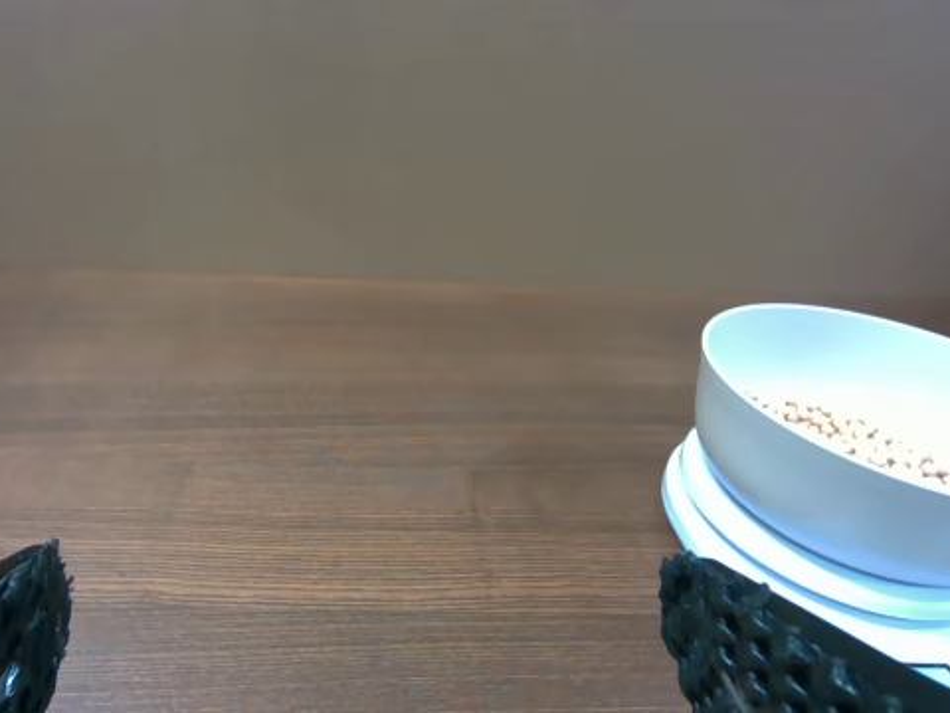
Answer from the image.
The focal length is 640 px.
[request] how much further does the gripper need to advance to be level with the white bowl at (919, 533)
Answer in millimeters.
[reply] 116 mm
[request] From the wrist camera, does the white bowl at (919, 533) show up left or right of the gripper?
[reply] right
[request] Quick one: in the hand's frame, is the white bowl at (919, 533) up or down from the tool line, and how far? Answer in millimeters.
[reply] down: 93 mm
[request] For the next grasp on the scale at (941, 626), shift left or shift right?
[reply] right
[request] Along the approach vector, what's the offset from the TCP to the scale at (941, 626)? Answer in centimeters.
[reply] 12.4 cm
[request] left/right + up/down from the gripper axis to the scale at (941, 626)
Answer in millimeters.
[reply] right: 240 mm, down: 151 mm
